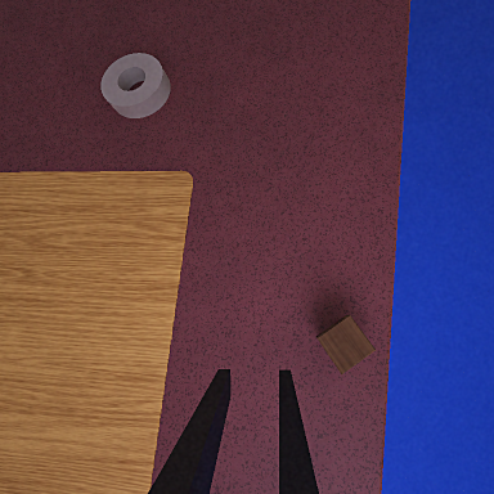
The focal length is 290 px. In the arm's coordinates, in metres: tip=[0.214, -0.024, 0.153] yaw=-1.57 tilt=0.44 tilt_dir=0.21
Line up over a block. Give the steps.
Block: pixel (345, 344)
Going straight down, the gripper lands at: (281, 355)
Gap right in the picture ≈ 0.050 m
Gap up in the picture ≈ 0.011 m
Picture right, in the arm's axes = (cos(yaw), sin(yaw)) = (cos(-1.57), sin(-1.57)) = (0.001, -1.000)
Picture up, in the arm's axes = (-sin(yaw), cos(yaw)) = (1.000, 0.001)
Move = gap right * picture right + gap up * picture up = 0.050 * (0.001, -1.000) + 0.011 * (1.000, 0.001) = (0.011, -0.050) m
Target = tip + move = (0.214, -0.024) + (0.011, -0.050) = (0.225, -0.074) m
Length of the move = sqrt(0.011^2 + (-0.050)^2) = 0.051 m
Lined up to begin with (within 0.02 m)? 0.051 >= 0.02, so no
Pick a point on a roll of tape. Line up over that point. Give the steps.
Roll of tape: pixel (130, 76)
Going straight down, the gripper lands at: (281, 355)
Gap right in the picture ≈ -0.172 m
Gap up in the picture ≈ 0.295 m
Picture right, in the arm's axes = (cos(yaw), sin(yaw)) = (cos(-1.57), sin(-1.57)) = (0.001, -1.000)
Picture up, in the arm's axes = (-sin(yaw), cos(yaw)) = (1.000, 0.001)
Move = gap right * picture right + gap up * picture up = -0.172 * (0.001, -1.000) + 0.295 * (1.000, 0.001) = (0.295, 0.172) m
Target = tip + move = (0.214, -0.024) + (0.295, 0.172) = (0.509, 0.148) m
Length of the move = sqrt(0.295^2 + 0.172^2) = 0.341 m
Lined up to begin with (within 0.02 m)? 0.341 >= 0.02, so no
